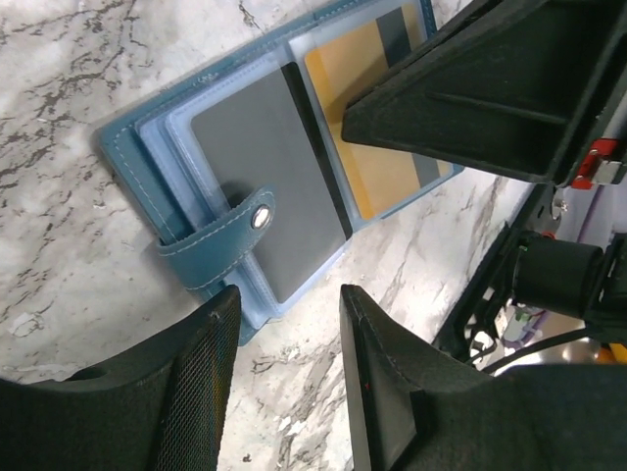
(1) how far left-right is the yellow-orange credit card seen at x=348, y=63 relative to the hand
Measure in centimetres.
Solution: 2.4 cm right.
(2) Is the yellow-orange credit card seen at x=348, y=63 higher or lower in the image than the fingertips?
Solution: Higher.
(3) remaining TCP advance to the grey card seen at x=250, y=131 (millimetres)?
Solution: ~51 mm.
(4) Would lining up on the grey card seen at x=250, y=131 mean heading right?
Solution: No.
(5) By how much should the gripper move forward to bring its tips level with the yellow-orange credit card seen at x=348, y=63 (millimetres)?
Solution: ~92 mm.
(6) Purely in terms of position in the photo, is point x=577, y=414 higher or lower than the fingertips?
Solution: Lower.
